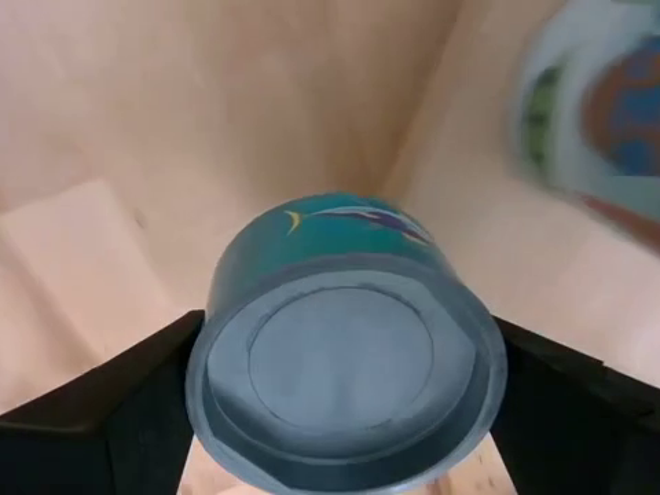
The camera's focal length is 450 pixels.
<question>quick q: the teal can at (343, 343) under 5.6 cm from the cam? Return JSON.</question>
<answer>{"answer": false}</answer>
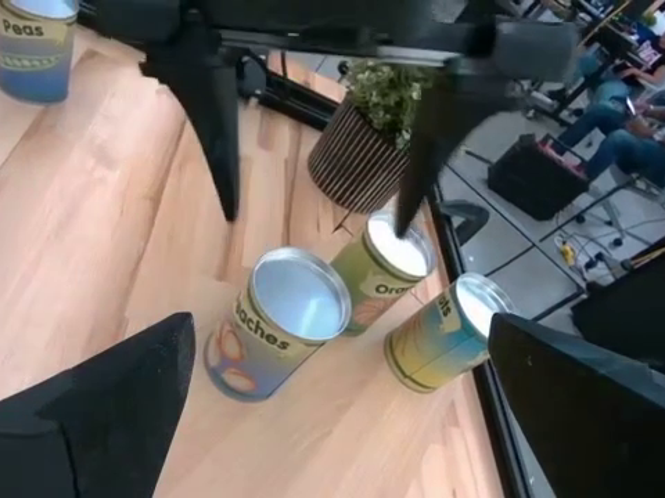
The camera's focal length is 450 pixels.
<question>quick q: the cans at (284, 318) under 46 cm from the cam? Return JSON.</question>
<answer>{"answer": true}</answer>
